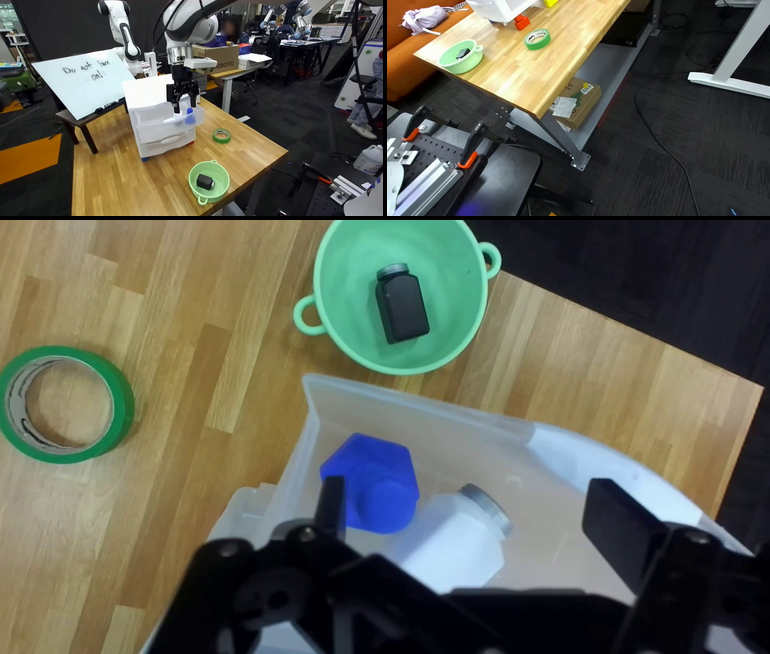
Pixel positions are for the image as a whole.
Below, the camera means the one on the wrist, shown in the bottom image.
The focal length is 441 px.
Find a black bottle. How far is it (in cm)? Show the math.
Location: (402, 306)
Edges: (390, 265), (409, 339)
Size in pixels = √((409 - 390)² + (339 - 265)²) = 76 px
Actual size ≈ 6.9 cm
Depth = focal length × actual size / size in pixels = 441 × 6.9 / 76 = 40.0 cm
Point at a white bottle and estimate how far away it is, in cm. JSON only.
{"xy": [449, 548], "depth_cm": 19.2}
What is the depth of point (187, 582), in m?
0.096
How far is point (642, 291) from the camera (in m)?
1.380
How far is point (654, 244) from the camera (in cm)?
137.2
